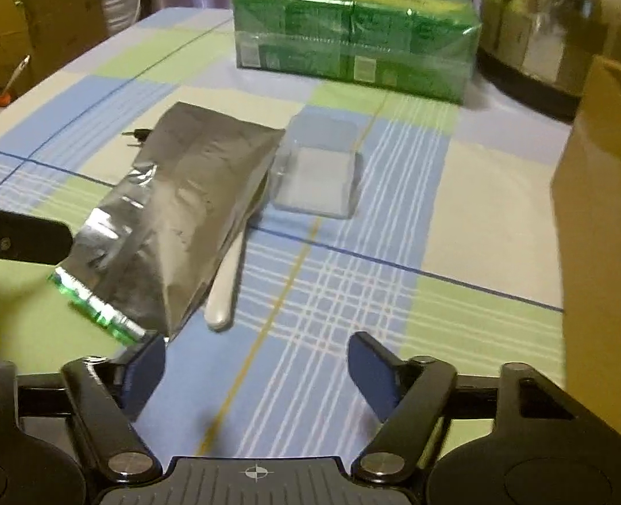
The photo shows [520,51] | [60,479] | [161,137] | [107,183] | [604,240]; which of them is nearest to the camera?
[60,479]

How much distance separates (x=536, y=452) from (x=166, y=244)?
0.213 meters

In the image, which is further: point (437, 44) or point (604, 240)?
point (437, 44)

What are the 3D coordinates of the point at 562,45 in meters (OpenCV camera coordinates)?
(0.295, -0.226, 0.387)

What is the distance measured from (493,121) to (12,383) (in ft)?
1.488

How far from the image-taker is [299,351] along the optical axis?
228mm

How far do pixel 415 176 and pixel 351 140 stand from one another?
6.7cm

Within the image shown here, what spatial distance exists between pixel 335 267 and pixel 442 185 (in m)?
0.124

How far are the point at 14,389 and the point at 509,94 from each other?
0.526m

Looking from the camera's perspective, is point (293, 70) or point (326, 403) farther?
point (293, 70)

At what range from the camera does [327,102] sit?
411mm

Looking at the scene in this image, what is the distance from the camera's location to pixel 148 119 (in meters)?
0.385

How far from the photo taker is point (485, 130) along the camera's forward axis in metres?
0.394

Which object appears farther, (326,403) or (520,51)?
(520,51)

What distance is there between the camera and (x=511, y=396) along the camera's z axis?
0.244 feet

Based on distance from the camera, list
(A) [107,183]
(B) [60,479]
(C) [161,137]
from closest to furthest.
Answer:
(B) [60,479] → (C) [161,137] → (A) [107,183]

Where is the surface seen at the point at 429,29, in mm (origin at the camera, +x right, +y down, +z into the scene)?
(123, -215, 372)

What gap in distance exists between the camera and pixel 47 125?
0.381 meters

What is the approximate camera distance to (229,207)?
0.265 metres

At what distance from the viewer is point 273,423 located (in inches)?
7.84

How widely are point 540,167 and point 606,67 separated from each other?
0.440 ft

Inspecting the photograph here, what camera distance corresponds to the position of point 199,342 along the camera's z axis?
0.747 ft

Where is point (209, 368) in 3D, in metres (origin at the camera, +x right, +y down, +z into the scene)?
(-0.052, 0.061, 0.217)
